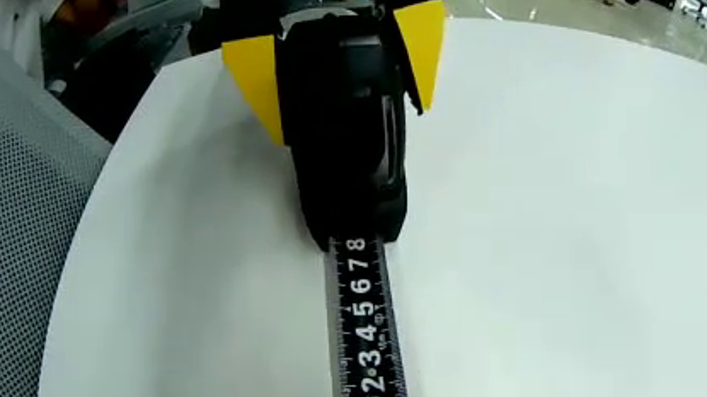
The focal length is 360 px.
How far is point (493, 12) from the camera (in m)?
1.957
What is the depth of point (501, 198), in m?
0.181
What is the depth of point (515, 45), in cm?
27.3
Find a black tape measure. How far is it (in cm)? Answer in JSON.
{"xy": [363, 312], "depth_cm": 14.0}
